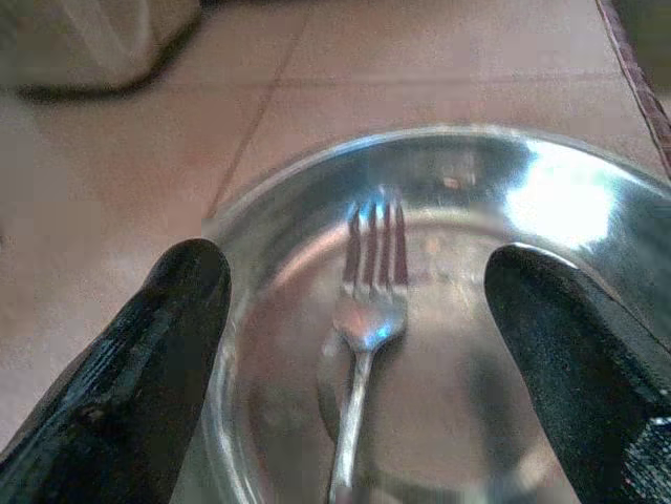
### how far the surface at (88, 280) from the surface at (351, 39)
(in meters) Use a full sentence.
Going straight from the surface at (88, 280) to the surface at (351, 39) covers 0.21 m.

### How far off is the surface at (290, 216) from whoever took this picture? (in meters) Use a full sentence.
The distance between the lens and the surface at (290, 216) is 0.17 m.

### What's the z-distance of the surface at (398, 188) from the camera? (in meters) Use a full sentence.
The surface at (398, 188) is at a depth of 0.18 m.

### which is nearer, the surface at (55, 280) or the surface at (615, 59)
Use a full sentence.
Of the two, the surface at (55, 280) and the surface at (615, 59), the one nearest the camera is the surface at (55, 280).

